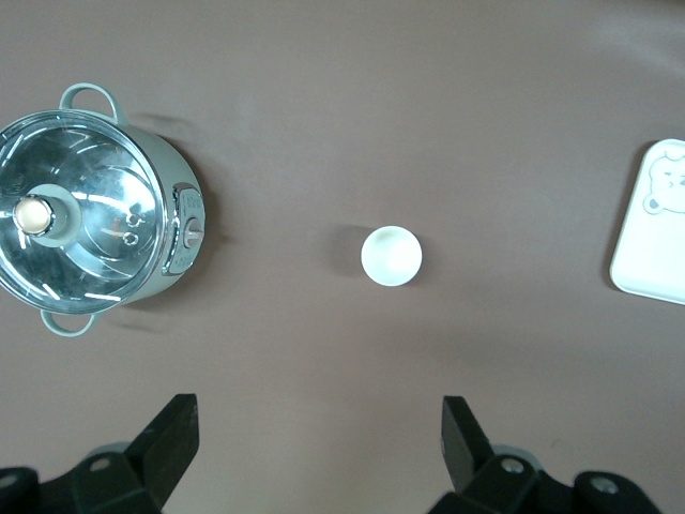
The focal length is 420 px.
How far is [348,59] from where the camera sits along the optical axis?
0.586 m

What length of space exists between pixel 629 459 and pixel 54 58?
1.059 m

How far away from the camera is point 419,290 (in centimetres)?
62.3

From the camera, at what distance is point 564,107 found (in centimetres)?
58.2

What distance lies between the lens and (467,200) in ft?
1.981

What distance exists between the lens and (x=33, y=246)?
52.0cm

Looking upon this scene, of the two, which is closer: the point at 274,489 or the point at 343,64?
the point at 343,64

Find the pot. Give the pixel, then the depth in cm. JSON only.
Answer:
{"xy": [107, 230], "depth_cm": 56.6}

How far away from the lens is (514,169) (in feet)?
1.953

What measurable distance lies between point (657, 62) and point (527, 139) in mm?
201

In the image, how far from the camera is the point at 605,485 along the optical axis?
96 mm

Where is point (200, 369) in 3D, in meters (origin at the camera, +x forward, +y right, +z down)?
(0.650, -0.228, 0.170)

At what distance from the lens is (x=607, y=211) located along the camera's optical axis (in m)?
0.597

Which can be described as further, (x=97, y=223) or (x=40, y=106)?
(x=40, y=106)

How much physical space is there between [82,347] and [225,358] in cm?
23.0

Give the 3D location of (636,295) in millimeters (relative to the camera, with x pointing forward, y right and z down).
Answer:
(609, 430, 49)

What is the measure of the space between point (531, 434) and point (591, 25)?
0.602 metres

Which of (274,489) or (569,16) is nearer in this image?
(569,16)
